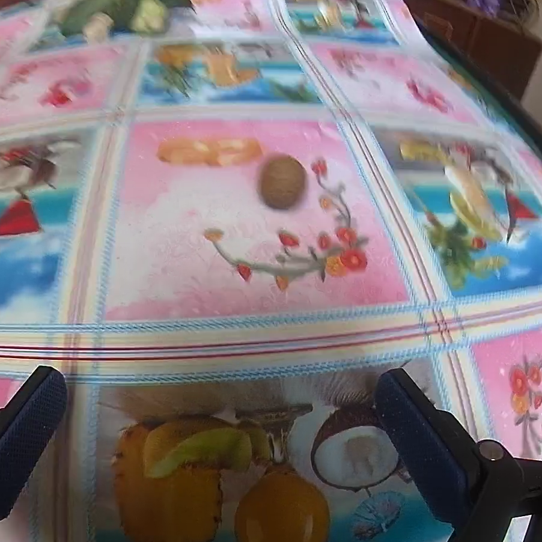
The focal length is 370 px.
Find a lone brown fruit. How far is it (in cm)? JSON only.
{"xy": [283, 181], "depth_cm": 17.7}
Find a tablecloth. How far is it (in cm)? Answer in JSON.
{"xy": [258, 277], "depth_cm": 14.4}
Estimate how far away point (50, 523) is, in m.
0.087
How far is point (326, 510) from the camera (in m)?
0.092
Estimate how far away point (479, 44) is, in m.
0.878
